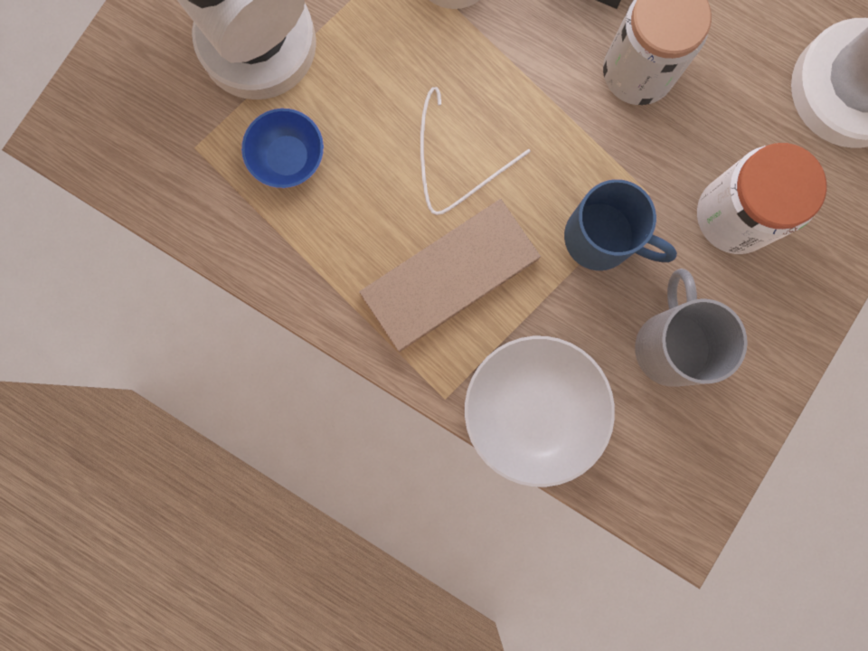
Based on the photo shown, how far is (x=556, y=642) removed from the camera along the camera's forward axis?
5.619 ft

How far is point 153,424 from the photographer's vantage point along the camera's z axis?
156.1cm

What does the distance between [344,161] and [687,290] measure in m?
0.383

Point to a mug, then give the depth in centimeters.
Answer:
[614, 227], 89.4 centimeters

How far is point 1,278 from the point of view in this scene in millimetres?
1781

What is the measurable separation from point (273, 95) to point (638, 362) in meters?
0.484

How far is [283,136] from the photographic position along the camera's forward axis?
90.2 centimetres

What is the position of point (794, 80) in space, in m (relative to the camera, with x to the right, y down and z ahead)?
(0.391, -0.267, 0.907)

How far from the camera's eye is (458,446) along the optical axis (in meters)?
1.751

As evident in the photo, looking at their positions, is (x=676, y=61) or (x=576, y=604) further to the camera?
(x=576, y=604)

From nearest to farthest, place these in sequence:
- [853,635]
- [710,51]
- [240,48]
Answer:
[240,48] < [710,51] < [853,635]

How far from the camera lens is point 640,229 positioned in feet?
2.810

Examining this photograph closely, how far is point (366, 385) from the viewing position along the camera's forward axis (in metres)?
1.763

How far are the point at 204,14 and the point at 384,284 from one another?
0.306 meters

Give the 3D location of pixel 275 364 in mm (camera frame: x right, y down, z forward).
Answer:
(-335, 83, 1766)

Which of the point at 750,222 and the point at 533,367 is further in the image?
the point at 533,367

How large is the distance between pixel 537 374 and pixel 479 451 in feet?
0.350

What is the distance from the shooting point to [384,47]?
91.7 centimetres
